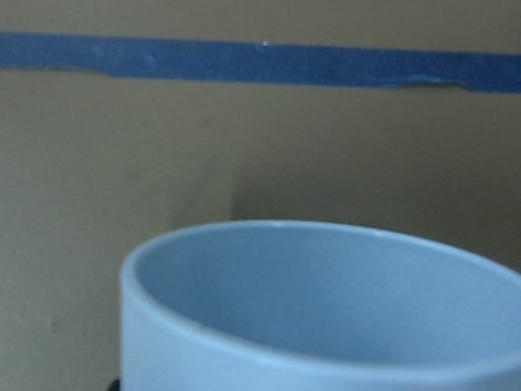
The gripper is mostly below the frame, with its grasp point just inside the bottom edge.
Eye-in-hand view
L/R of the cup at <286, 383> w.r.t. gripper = left
